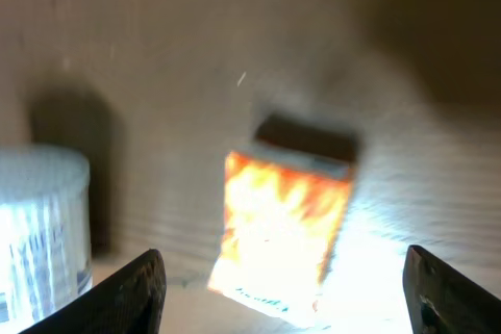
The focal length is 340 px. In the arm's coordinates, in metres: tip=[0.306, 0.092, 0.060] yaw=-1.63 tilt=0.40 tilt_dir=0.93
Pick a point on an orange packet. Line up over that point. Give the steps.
Orange packet: pixel (286, 203)
Going straight down, the gripper lands at: (313, 221)
Offset right in the image ~ -0.010 m
Offset up in the image ~ 0.006 m
Image right, in the arm's axes = (cos(yaw), sin(yaw)) = (cos(-1.63), sin(-1.63)) = (-0.059, -0.998)
Image up, in the arm's axes = (-sin(yaw), cos(yaw)) = (0.998, -0.059)
Move = offset right * image right + offset up * image up = -0.010 * (-0.059, -0.998) + 0.006 * (0.998, -0.059) = (0.007, 0.010) m
Target = tip + move = (0.306, 0.092) + (0.007, 0.010) = (0.313, 0.102) m
Length of the move = sqrt(0.007**2 + 0.010**2) = 0.012 m
Lined up already (within 0.02 m)? 0.012 < 0.02, so yes
